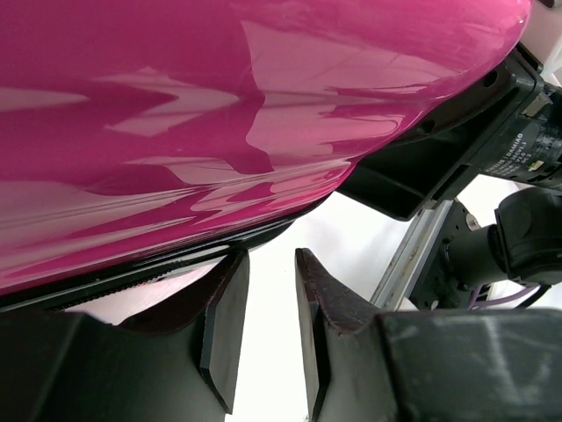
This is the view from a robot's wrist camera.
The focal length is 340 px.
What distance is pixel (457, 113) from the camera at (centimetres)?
16.3 centimetres

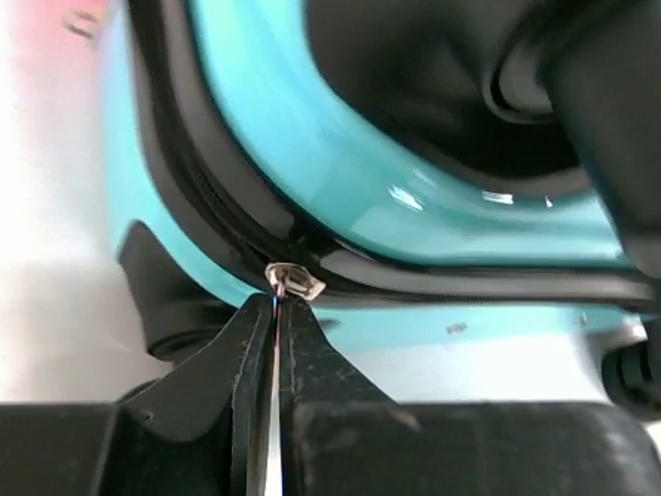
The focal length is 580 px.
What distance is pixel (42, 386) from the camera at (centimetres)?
21.6 centimetres

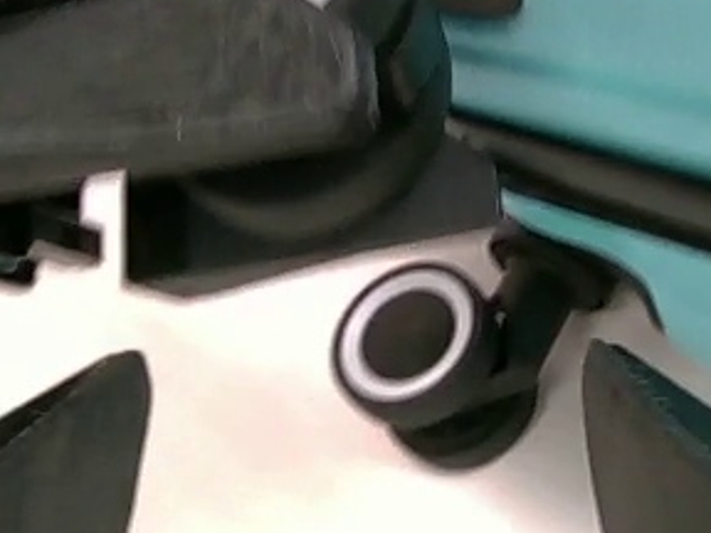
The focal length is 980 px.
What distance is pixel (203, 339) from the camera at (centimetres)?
39.6 centimetres

